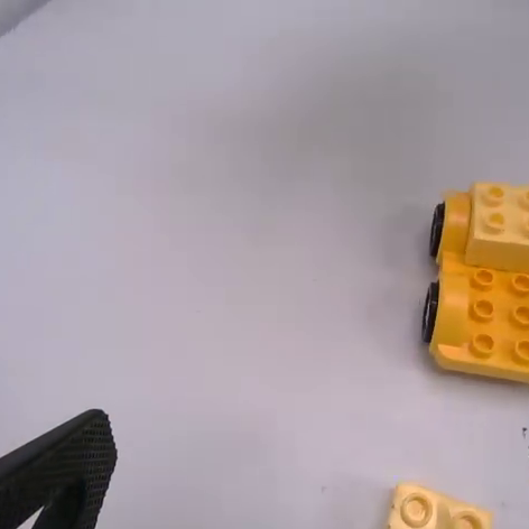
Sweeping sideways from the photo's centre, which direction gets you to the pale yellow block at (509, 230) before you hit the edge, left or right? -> right
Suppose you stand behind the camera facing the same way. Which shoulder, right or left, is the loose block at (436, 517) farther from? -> left
